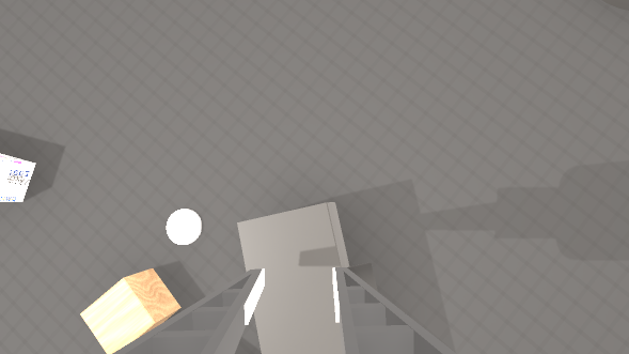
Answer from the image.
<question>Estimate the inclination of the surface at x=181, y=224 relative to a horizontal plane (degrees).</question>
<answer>0 deg</answer>
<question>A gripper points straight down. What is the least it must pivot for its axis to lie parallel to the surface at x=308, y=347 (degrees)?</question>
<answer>90 deg</answer>
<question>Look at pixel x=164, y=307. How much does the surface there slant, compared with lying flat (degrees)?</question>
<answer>90 deg</answer>
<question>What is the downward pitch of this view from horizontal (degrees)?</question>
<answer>82 deg</answer>
